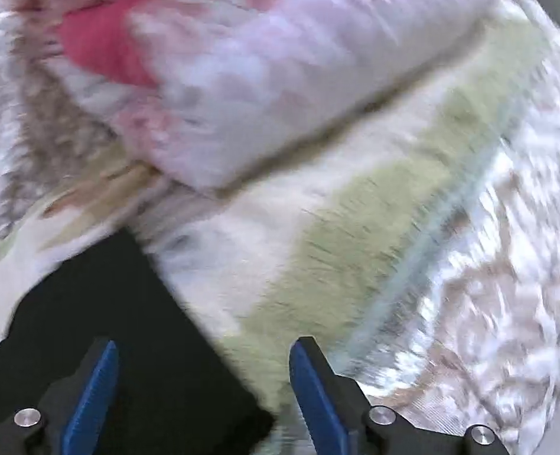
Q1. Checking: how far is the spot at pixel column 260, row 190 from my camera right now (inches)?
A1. I'd say 9.4 inches.

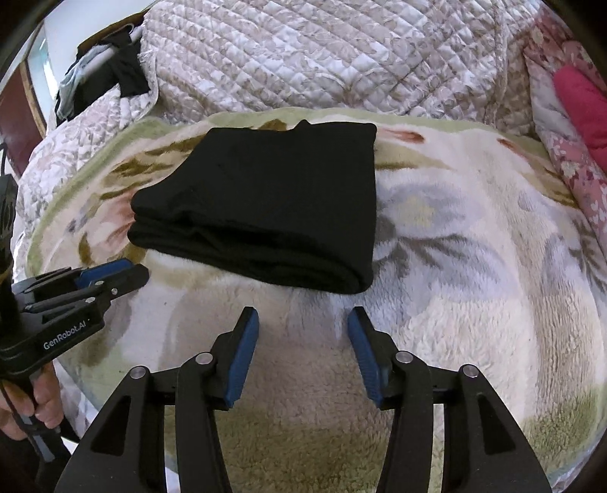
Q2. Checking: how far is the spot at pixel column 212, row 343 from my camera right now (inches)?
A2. I'd say 4.7 inches.

